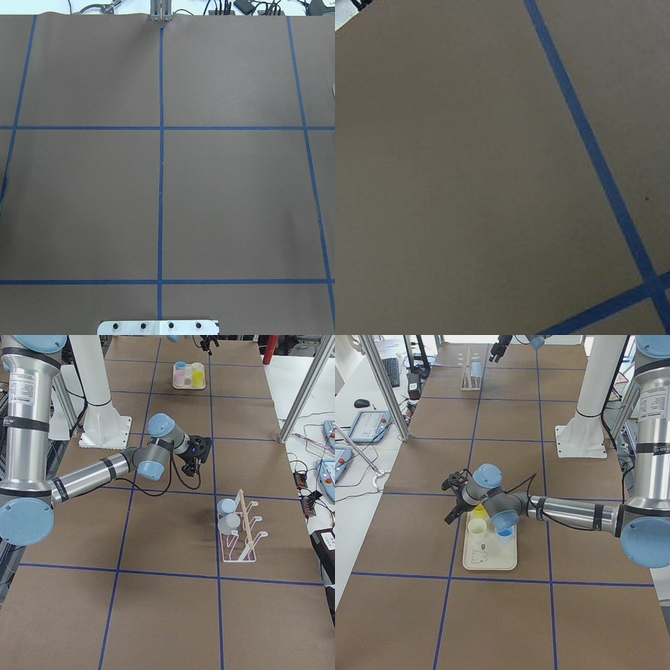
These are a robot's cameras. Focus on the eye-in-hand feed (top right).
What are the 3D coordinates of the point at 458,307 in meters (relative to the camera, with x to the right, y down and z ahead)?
(-0.034, 0.109, 0.453)

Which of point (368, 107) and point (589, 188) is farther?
point (368, 107)

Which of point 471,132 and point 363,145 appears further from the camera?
point 363,145

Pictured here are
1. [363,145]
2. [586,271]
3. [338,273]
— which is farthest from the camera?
[363,145]

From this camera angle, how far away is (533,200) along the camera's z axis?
1.466ft

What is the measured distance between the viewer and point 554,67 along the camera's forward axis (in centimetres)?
47.4

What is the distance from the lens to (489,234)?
0.458 m

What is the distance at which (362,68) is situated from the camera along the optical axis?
60.0cm

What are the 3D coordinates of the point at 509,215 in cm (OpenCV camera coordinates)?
(0.5, 3.8, 45.4)

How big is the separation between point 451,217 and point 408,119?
0.375 ft

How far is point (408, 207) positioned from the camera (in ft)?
1.673

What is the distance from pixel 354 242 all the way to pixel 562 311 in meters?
0.218

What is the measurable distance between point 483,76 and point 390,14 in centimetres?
15.4

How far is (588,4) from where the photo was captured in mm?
476

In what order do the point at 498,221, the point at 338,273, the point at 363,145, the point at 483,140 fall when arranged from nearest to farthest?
the point at 498,221, the point at 483,140, the point at 338,273, the point at 363,145

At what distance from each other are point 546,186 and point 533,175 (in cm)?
1.5

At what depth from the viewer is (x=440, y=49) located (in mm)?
550

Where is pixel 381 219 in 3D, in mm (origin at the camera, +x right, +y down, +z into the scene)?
(-109, 47, 524)

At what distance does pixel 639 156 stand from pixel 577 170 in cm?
4.8

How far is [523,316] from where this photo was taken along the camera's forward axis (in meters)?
0.421

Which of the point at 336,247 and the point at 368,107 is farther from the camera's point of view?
the point at 368,107

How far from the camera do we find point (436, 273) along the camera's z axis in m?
0.473

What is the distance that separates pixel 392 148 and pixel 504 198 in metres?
0.139
